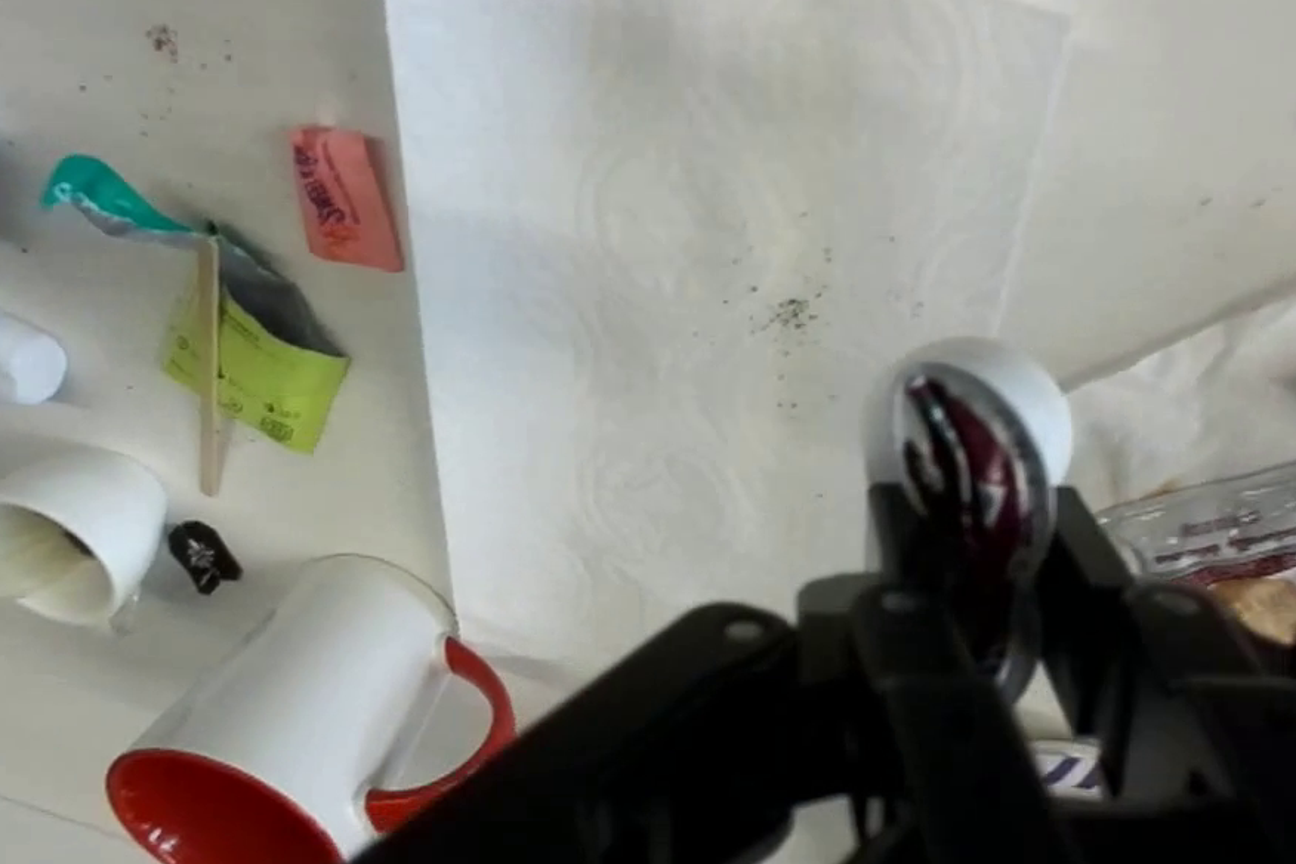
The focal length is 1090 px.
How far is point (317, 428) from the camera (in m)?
0.398
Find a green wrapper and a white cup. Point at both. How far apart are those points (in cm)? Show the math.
Green wrapper: at (275, 364), depth: about 37.2 cm
White cup: at (113, 515), depth: about 41.4 cm
Gap across the image: about 9.7 cm
Depth gap = 41.4 - 37.2 = 4.2 cm
Distance = sqrt(gap across the image^2 + depth gap^2) = sqrt(9.7^2 + 4.2^2) = 10.6 cm
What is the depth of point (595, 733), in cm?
10.3
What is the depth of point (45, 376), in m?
0.404
